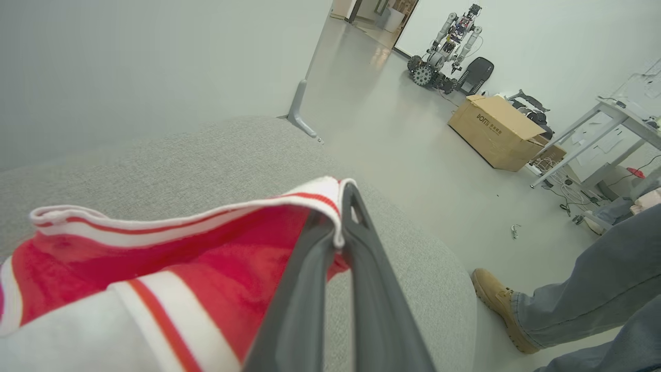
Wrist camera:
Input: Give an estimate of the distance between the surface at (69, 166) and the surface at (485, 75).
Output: The distance separating the surface at (69, 166) and the surface at (485, 75) is roughly 3.46 meters.
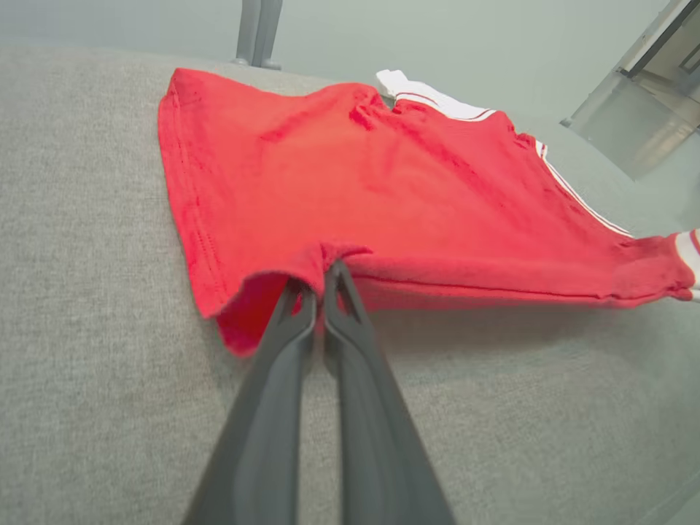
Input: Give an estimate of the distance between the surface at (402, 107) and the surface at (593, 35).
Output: The distance separating the surface at (402, 107) and the surface at (593, 35) is roughly 0.86 meters.
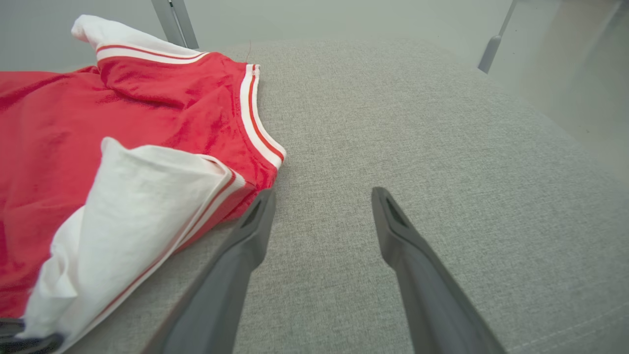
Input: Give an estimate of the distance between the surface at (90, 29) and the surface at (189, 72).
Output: The distance separating the surface at (90, 29) and the surface at (189, 72) is roughly 0.11 meters.
